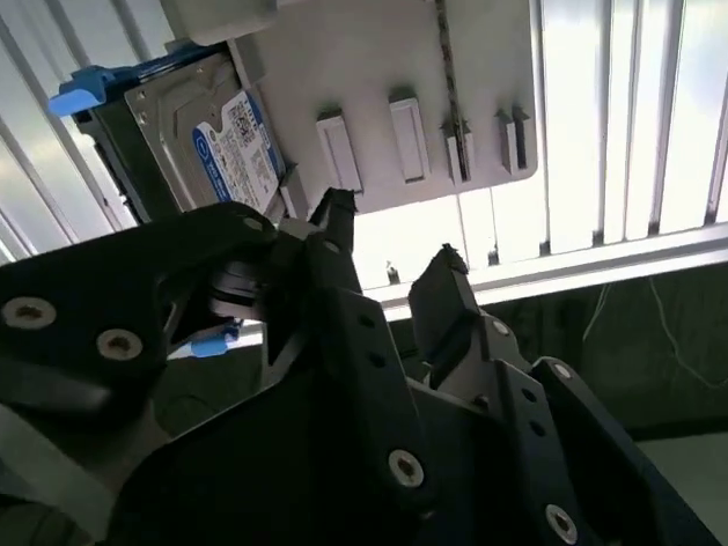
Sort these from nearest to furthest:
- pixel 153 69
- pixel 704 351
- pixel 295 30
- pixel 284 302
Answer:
1. pixel 284 302
2. pixel 153 69
3. pixel 295 30
4. pixel 704 351

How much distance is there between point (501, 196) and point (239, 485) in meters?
0.308

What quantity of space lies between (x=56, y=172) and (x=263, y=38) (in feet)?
0.612

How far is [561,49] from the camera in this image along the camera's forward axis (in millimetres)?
279

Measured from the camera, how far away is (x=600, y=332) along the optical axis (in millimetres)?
1440

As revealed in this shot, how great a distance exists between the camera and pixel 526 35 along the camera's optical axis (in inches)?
10.63

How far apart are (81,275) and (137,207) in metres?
0.114

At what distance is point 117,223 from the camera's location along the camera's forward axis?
0.352 metres

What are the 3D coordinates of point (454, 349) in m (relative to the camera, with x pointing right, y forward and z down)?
(0.024, 0.125, 0.021)

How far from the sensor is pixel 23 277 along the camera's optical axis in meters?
0.066

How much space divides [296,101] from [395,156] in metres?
0.073

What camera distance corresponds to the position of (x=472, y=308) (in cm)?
12.6

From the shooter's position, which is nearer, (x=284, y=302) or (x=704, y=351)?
(x=284, y=302)

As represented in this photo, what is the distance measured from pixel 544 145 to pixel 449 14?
10.8 cm

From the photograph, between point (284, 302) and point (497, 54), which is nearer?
point (284, 302)

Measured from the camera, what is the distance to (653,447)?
66.71 inches

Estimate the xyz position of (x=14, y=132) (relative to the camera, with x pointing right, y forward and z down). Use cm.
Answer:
(-24.3, 31.3, -9.8)

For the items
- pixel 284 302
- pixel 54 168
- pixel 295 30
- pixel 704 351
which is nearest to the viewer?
pixel 284 302

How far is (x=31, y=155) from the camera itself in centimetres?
32.2

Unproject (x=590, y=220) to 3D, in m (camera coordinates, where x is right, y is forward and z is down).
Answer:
(0.169, 0.341, -0.039)

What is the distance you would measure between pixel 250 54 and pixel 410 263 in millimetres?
187

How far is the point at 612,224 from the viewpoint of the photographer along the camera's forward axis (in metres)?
0.342

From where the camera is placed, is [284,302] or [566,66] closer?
[284,302]
